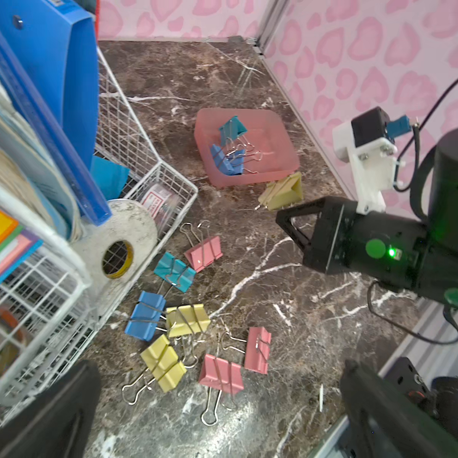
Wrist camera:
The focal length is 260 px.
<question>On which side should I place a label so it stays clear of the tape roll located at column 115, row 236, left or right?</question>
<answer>right</answer>
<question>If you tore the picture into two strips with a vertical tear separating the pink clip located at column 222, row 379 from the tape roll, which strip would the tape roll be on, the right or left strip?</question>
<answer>left</answer>
